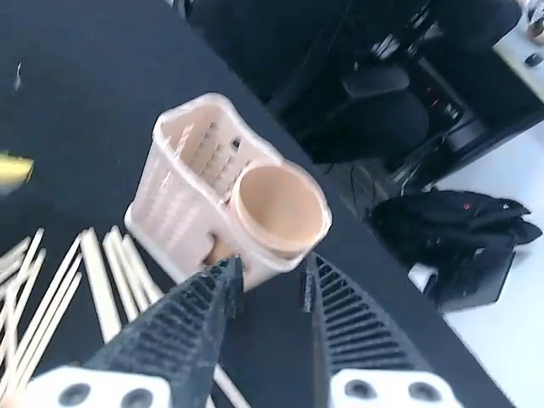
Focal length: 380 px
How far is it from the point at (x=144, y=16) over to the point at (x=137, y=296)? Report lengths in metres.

0.358m

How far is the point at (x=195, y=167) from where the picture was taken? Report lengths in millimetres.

392mm

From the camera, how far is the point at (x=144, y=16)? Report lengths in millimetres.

502mm

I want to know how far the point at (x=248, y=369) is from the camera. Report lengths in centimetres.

38.1cm

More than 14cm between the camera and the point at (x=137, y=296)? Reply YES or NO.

YES

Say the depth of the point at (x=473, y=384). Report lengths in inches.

19.8in

